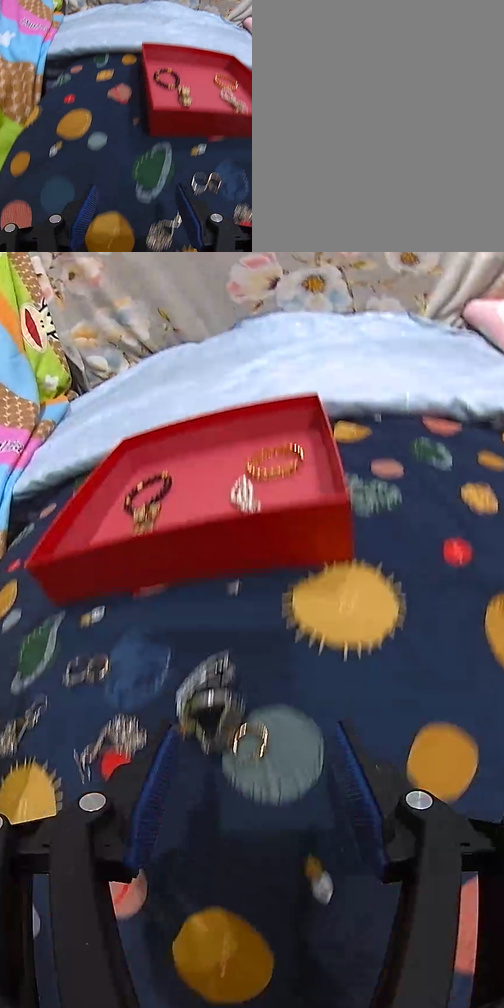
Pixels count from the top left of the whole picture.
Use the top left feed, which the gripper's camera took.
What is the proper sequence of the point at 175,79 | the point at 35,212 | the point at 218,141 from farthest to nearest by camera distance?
the point at 175,79
the point at 218,141
the point at 35,212

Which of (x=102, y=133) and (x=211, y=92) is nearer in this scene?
(x=102, y=133)

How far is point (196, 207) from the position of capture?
0.08 metres

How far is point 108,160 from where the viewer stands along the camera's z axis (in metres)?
0.19

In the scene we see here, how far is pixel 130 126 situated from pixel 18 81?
27.8cm

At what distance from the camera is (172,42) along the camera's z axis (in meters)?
0.39

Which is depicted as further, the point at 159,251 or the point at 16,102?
the point at 16,102

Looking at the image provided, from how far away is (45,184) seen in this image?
0.16m

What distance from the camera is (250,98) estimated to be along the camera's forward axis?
0.918ft

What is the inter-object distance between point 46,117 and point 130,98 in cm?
14.1

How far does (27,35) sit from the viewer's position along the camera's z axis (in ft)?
1.22

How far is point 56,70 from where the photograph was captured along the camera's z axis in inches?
17.87

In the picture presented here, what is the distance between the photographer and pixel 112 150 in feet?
0.65

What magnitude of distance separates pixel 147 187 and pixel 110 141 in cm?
7.6

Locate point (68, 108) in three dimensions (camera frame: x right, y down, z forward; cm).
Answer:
(-9.2, -3.0, 25.7)

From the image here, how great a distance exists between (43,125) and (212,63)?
395mm

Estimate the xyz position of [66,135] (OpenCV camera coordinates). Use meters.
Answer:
(-0.081, 0.012, 0.216)
